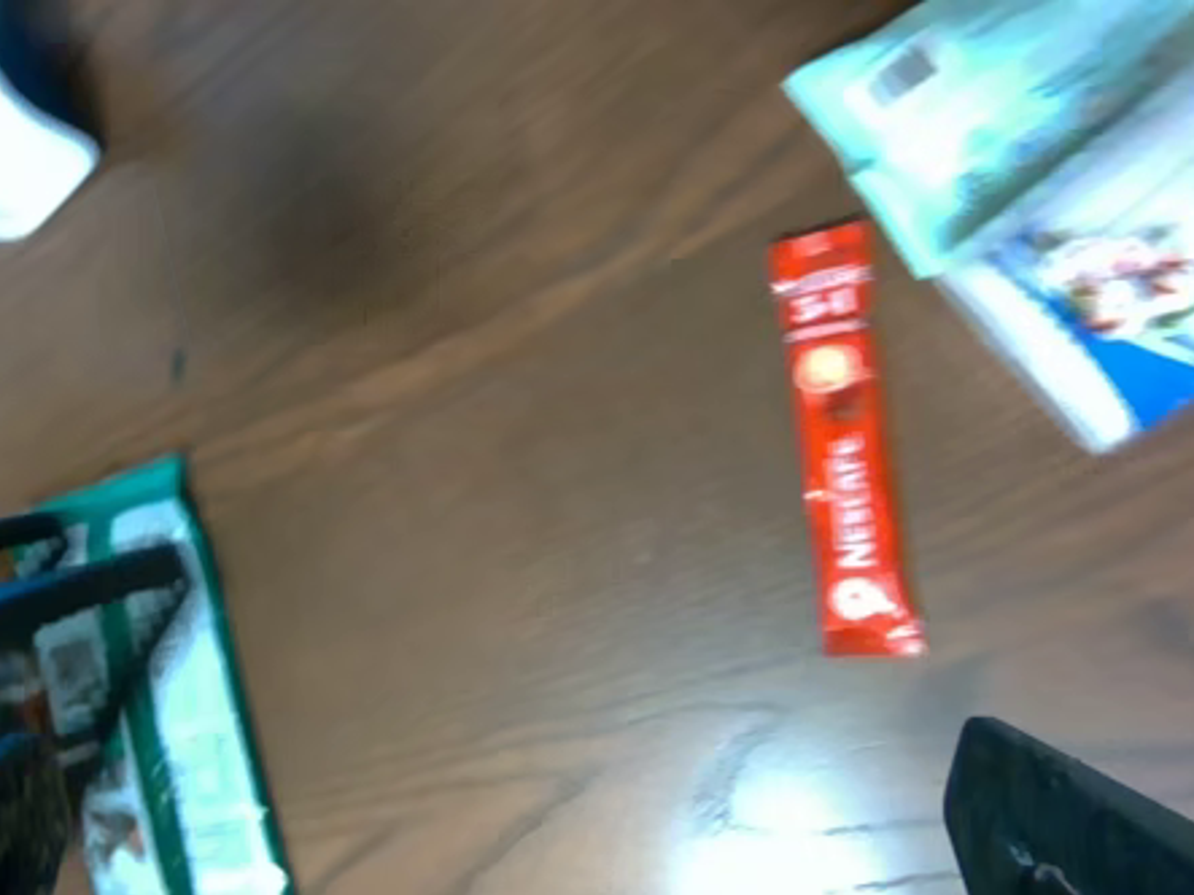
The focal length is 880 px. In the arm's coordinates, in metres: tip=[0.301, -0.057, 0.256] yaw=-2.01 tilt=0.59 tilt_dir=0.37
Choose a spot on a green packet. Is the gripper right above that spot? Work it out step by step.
Green packet: at (963, 98)
Spot straight below the gripper: (801, 554)
Error right in the picture ≈ 0.052 m
Error up in the picture ≈ 0.153 m
Picture right, in the arm's axes = (cos(yaw), sin(yaw)) = (cos(-2.01), sin(-2.01)) = (-0.425, -0.905)
Picture up, in the arm's axes = (-sin(yaw), cos(yaw)) = (0.905, -0.425)
Move = error right × picture right + error up × picture up = 0.052 × (-0.425, -0.905) + 0.153 × (0.905, -0.425) = (0.116, -0.112) m
New position = tip + move = (0.301, -0.057) + (0.116, -0.112) = (0.417, -0.169) m
Length of the move = √(0.116² + (-0.112)²) = 0.161 m
Lined up (within 0.02 m)? 0.161 ≥ 0.02, so no
